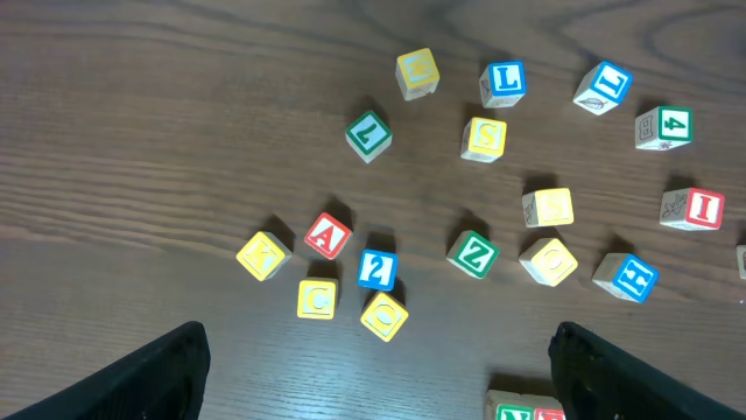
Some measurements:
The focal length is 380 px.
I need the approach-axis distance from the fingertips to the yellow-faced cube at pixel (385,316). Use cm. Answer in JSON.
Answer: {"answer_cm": 16.8}
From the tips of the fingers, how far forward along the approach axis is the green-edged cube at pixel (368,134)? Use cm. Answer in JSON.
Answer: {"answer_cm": 24.6}
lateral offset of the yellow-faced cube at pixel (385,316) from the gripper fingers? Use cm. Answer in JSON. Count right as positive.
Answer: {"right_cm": 0.8}
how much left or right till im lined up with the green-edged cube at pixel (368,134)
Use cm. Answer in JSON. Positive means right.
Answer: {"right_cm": -0.6}
